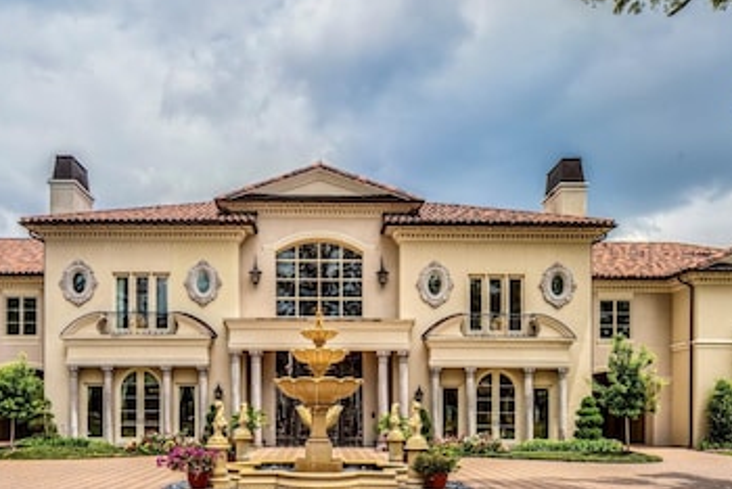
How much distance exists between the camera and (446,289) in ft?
90.5

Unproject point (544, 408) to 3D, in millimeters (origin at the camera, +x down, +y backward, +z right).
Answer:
(6023, -27872, 6483)

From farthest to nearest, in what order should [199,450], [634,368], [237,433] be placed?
1. [634,368]
2. [237,433]
3. [199,450]

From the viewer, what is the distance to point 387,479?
1559 cm

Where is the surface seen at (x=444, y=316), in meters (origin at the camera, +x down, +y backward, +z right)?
(2.65, -27.56, 2.82)

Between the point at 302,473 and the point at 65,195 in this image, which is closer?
the point at 302,473

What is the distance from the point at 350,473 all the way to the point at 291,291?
41.5 feet

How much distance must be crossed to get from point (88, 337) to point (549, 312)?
1663cm

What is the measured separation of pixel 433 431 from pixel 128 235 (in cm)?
1310

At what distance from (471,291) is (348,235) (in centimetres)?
498

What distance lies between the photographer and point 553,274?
27.9 m

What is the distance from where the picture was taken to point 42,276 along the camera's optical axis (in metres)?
28.4

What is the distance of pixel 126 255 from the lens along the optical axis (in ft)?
88.5

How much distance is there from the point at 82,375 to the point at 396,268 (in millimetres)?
12142

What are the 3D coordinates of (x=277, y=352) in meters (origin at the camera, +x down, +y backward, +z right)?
(3.93, -27.00, -3.26)

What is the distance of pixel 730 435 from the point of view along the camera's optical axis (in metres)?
28.1

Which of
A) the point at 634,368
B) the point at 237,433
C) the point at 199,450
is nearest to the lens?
the point at 199,450

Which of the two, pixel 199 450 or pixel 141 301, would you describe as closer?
pixel 199 450

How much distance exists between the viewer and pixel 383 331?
86.2ft

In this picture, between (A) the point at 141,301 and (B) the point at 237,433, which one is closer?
(B) the point at 237,433

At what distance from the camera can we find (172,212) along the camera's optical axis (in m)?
28.5

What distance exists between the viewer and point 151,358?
85.4ft

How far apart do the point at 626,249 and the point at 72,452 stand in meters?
23.4
